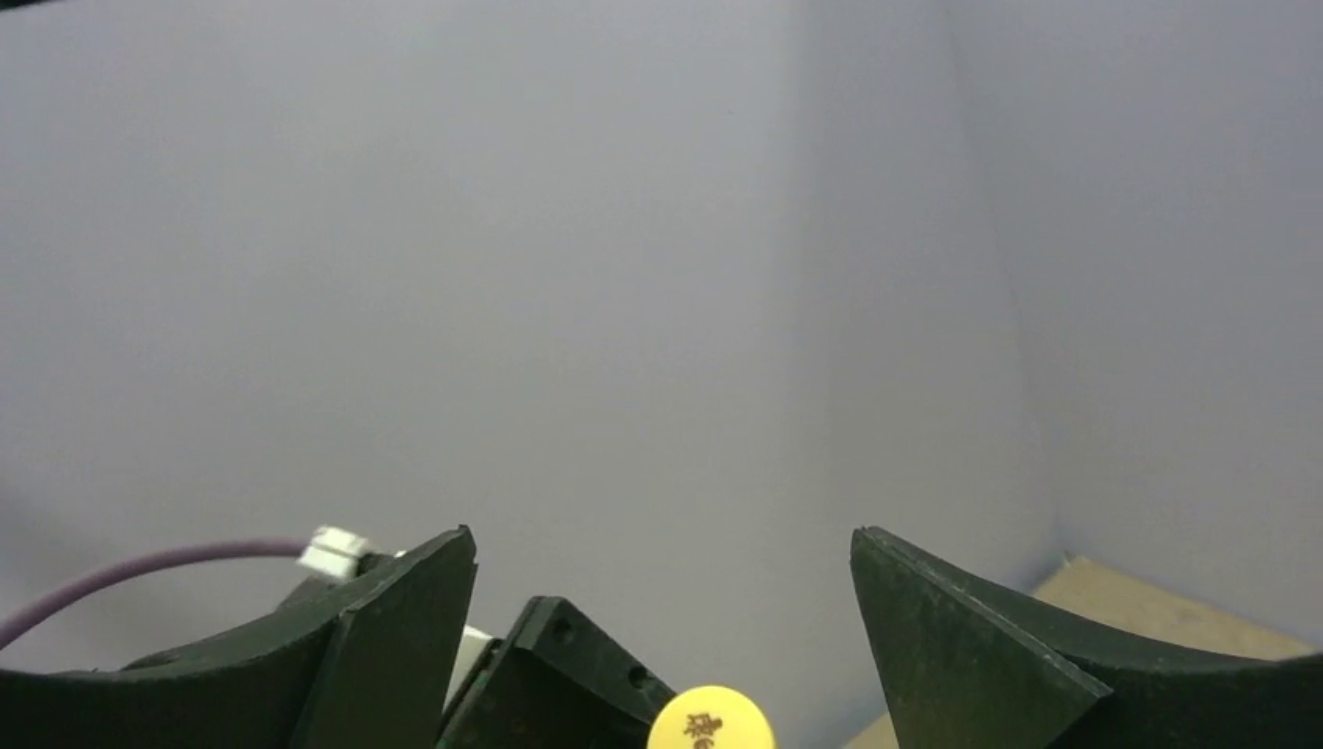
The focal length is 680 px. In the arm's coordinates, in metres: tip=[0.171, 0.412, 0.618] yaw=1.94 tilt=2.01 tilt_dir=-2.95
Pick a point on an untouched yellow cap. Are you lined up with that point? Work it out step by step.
Untouched yellow cap: at (709, 718)
Where the gripper would land, going straight down: (739, 725)
Offset right in the image ≈ -0.007 m
Offset up in the image ≈ 0.005 m
Image right, in the arm's axes = (cos(yaw), sin(yaw)) = (cos(1.94), sin(1.94)) = (-0.361, 0.933)
Image up, in the arm's axes = (-sin(yaw), cos(yaw)) = (-0.933, -0.361)
Move = offset right * image right + offset up * image up = -0.007 * (-0.361, 0.933) + 0.005 * (-0.933, -0.361) = (-0.002, -0.008) m
Target = tip + move = (0.171, 0.412) + (-0.002, -0.008) = (0.169, 0.404) m
Length of the move = sqrt((-0.002)^2 + (-0.008)^2) = 0.008 m
Lined up (within 0.02 m)? 0.008 < 0.02, so yes
